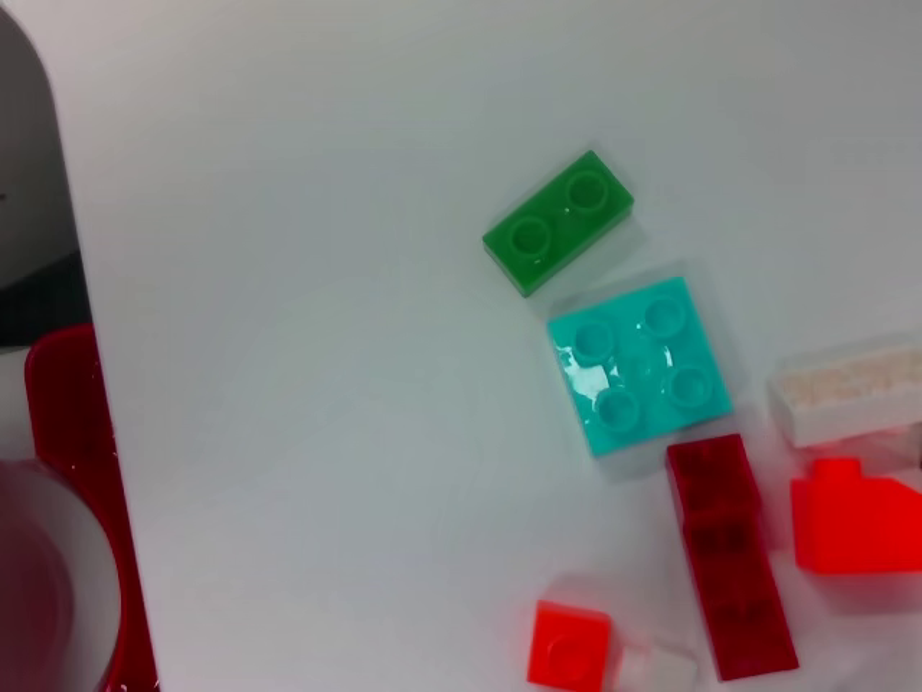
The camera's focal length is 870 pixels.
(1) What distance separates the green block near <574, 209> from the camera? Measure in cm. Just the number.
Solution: 19.2
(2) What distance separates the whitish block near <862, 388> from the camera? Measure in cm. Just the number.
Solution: 18.1
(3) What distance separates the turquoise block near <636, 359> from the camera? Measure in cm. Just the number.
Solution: 18.7
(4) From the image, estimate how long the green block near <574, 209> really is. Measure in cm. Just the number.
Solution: 3.2
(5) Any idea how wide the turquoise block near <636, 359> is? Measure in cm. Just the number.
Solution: 3.1
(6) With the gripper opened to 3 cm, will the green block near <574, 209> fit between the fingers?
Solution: Yes
